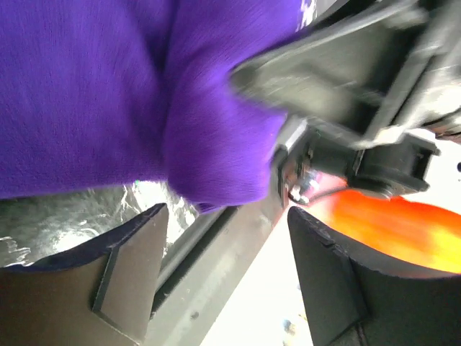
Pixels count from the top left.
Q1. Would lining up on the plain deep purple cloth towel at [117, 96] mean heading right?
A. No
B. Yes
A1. A

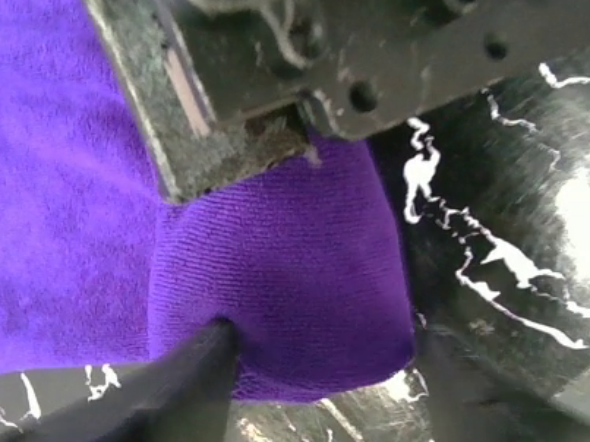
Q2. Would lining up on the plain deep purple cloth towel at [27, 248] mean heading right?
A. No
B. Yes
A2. A

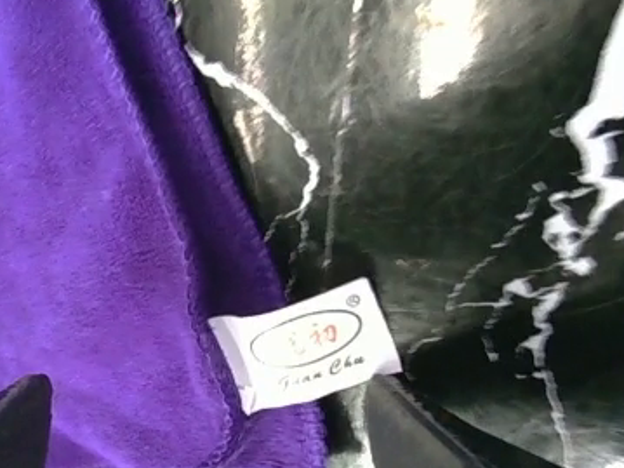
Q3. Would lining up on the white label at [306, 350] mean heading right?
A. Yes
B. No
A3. A

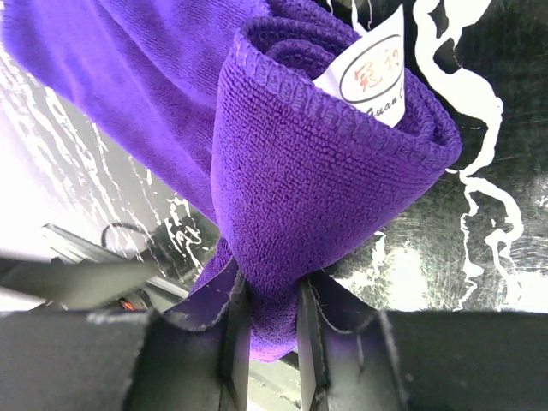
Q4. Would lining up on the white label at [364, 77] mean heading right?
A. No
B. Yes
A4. B

